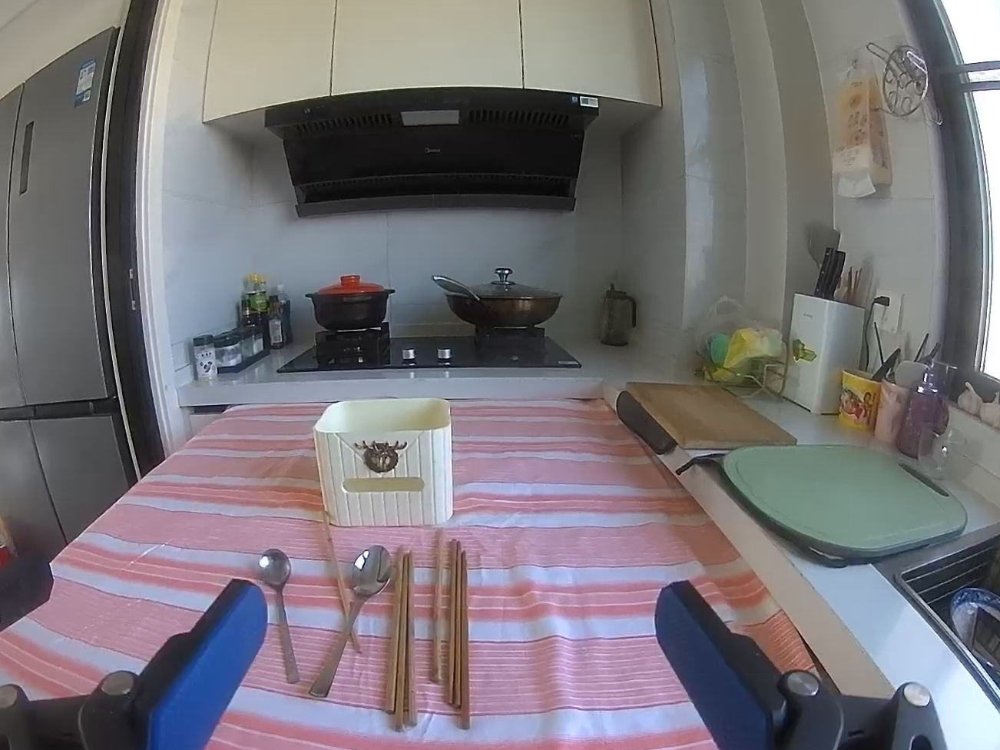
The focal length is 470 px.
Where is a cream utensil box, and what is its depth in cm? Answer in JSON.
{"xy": [383, 453], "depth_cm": 53.2}
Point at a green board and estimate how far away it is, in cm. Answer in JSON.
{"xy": [849, 502], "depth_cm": 43.4}
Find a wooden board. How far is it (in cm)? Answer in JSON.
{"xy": [699, 415], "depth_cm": 71.6}
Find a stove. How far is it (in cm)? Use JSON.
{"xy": [336, 350], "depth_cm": 124.4}
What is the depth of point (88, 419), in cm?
98.6
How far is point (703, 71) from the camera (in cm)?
80.3
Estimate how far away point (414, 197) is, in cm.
131.5
